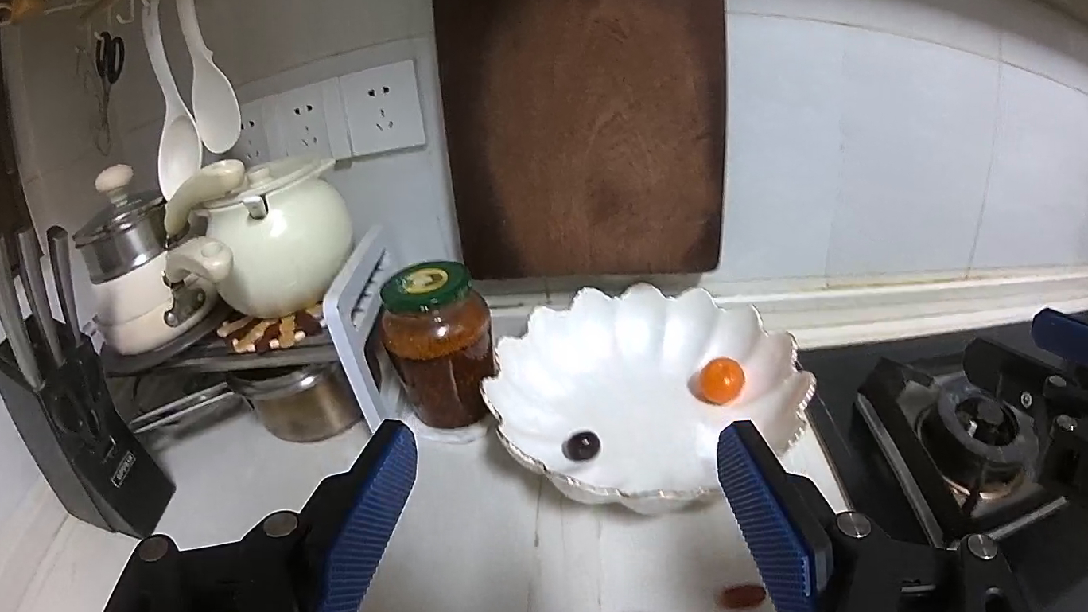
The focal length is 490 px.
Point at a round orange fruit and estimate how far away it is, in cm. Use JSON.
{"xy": [721, 380], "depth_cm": 43.1}
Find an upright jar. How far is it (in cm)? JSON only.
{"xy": [437, 347], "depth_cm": 40.1}
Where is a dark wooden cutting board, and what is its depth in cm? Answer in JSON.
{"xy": [580, 92], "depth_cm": 41.7}
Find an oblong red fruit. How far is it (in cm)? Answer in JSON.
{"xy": [744, 595], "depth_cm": 27.4}
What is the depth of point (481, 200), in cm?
47.1
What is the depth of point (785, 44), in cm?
40.5
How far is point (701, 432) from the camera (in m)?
0.418
